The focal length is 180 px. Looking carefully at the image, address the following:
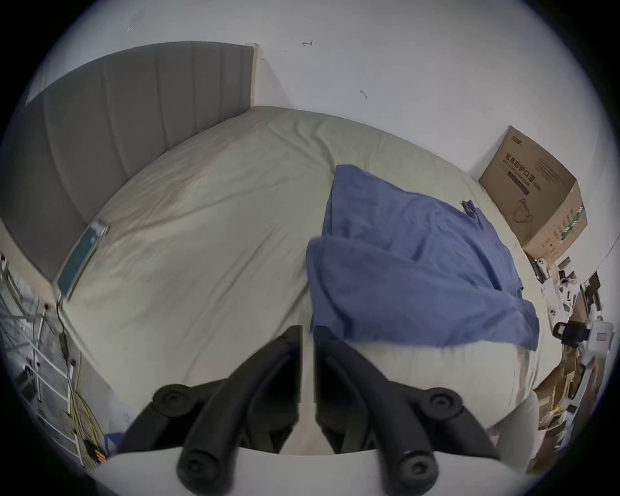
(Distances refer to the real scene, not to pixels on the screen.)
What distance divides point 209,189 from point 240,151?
16.7cm

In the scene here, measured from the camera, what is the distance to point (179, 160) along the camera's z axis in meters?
0.349

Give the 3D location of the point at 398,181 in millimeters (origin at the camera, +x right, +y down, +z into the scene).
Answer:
(235, -178, 431)

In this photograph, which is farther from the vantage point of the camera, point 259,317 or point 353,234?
point 353,234

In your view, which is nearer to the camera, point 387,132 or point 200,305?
point 200,305

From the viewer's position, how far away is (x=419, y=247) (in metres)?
0.276

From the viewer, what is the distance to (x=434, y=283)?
0.235m

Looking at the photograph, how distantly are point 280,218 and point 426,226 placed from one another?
0.899ft

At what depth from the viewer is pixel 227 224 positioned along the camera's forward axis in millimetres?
249

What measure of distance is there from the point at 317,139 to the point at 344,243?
0.423 metres

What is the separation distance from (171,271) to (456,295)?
41.5 centimetres

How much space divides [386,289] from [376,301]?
0.079 ft

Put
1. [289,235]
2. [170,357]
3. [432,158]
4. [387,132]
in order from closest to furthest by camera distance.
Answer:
[170,357] → [289,235] → [432,158] → [387,132]

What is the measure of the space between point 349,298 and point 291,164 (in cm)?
31.6

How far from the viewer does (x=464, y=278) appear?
25.4 cm

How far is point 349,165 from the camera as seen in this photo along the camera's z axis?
0.411m

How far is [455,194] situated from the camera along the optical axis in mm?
498

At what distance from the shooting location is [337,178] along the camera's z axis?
0.359 metres

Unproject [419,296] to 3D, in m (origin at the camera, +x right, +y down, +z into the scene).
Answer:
(0.150, 0.066, 0.218)

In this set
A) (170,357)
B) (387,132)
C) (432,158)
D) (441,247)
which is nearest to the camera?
(170,357)

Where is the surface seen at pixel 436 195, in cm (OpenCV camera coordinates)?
(37.4, -15.9, 44.5)

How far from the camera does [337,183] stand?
349 mm

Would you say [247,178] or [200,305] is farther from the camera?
[247,178]
